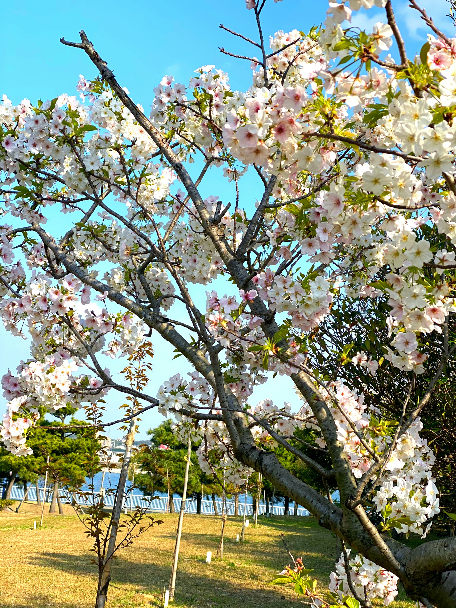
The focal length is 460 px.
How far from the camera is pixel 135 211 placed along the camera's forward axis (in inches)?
131

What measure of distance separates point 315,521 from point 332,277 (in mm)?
27281

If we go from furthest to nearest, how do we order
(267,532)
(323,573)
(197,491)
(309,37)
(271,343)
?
(197,491) > (267,532) > (323,573) > (309,37) > (271,343)

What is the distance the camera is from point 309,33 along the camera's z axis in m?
2.79

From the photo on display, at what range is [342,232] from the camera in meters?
1.57

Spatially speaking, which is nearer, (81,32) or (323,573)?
(81,32)

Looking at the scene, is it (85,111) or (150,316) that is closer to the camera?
(150,316)

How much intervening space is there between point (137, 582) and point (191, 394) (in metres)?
7.46

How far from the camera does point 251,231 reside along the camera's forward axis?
2143 millimetres

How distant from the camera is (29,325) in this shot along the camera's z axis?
9.42 ft

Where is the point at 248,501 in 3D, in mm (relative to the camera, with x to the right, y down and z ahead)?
(2528, 23838, 55344)

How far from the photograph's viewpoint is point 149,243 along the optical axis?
8.20 ft

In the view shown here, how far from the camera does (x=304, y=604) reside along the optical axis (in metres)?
8.20

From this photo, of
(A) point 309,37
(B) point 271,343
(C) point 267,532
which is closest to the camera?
(B) point 271,343

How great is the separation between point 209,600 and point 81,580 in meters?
2.45

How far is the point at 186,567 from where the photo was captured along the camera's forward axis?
32.4 ft

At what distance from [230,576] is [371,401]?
630 cm

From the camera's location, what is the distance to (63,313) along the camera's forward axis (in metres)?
2.71

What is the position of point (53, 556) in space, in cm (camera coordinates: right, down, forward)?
(-391, 564, 1027)

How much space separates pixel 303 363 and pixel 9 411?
1747 millimetres

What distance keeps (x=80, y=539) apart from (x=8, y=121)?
41.5 feet

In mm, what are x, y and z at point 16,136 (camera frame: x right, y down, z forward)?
(-1345, -1065, 2912)
